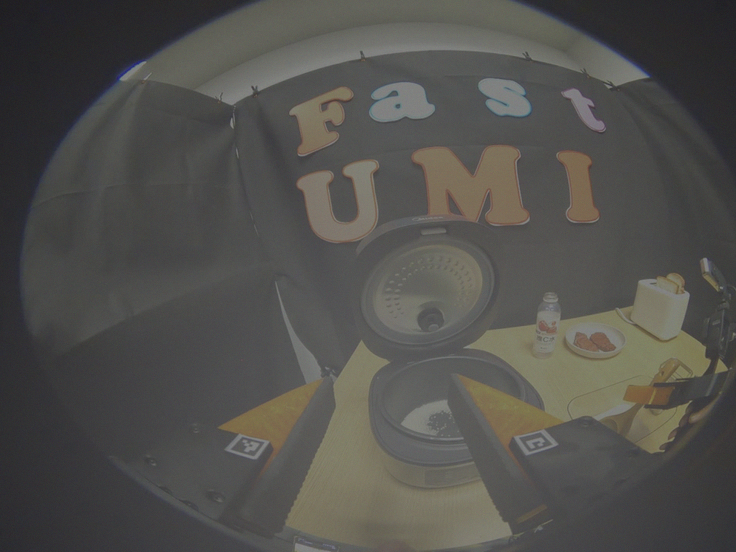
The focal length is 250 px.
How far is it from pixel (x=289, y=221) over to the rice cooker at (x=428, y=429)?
My estimate is 893 millimeters.
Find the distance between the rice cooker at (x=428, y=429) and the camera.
296 millimeters.
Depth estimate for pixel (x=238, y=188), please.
Its depth is about 852 millimeters.
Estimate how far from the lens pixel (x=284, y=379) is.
915 millimeters, roughly.
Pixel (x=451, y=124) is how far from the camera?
Its depth is about 618 millimeters.
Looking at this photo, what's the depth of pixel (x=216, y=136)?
Maybe 742 millimeters.
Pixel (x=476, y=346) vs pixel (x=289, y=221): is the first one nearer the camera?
Yes
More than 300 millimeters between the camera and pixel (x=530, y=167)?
Yes
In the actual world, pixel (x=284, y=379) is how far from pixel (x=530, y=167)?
Somewhere around 1287 millimeters.
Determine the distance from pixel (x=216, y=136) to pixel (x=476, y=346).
They're about 1341 millimeters apart.
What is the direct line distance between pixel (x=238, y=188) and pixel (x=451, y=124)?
The distance is about 847 millimeters.
